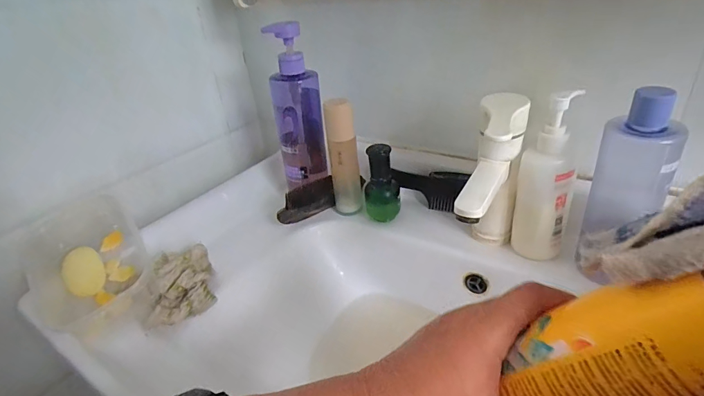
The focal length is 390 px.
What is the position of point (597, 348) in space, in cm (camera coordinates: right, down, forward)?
(11.4, 7.0, 18.0)

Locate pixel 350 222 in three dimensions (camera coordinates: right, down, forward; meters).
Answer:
(-0.002, 0.036, 0.578)

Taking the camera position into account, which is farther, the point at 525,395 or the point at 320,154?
the point at 320,154

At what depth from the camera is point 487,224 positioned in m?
0.490

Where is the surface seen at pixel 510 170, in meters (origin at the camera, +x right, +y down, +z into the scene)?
(0.179, -0.031, 0.439)

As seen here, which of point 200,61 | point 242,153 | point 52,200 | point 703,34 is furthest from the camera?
point 242,153

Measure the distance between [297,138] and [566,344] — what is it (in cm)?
45.1

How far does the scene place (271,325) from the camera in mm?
504

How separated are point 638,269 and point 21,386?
927 millimetres

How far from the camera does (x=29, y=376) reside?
70.5cm

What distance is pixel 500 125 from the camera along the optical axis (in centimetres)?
37.0

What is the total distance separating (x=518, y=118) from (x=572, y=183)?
96 millimetres

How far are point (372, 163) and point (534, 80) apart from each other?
0.715 ft

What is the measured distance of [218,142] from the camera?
700 mm

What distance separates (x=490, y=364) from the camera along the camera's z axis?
8.34 inches

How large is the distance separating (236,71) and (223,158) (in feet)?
0.516

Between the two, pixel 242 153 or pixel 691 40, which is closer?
pixel 691 40

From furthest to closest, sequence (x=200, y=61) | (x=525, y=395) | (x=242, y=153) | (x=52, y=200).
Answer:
(x=242, y=153) → (x=200, y=61) → (x=52, y=200) → (x=525, y=395)

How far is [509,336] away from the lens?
216 millimetres

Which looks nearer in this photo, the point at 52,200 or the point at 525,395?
the point at 525,395

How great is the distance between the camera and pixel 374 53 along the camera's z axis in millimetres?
582

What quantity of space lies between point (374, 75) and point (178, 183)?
375 mm

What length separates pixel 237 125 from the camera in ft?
2.378
